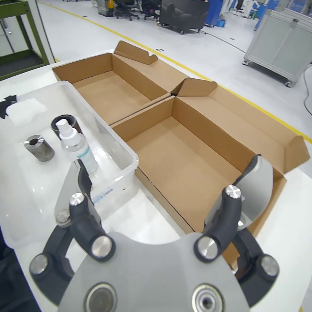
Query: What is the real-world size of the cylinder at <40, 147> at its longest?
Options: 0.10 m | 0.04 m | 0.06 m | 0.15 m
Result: 0.06 m
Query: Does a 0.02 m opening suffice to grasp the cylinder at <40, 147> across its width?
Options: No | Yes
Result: No
